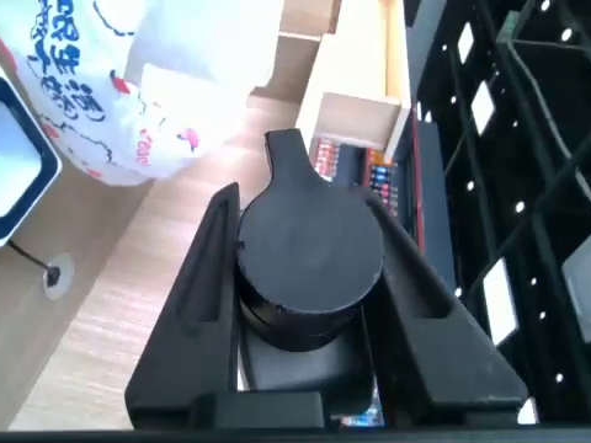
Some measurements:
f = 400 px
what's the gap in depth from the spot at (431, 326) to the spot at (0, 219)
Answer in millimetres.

189 mm

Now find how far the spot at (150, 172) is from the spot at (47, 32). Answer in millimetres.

166 mm

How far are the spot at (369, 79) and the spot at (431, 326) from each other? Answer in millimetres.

1118 mm

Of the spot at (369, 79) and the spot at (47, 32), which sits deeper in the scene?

The spot at (369, 79)

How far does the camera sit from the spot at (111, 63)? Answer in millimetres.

262 mm

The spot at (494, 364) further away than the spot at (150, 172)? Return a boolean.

False

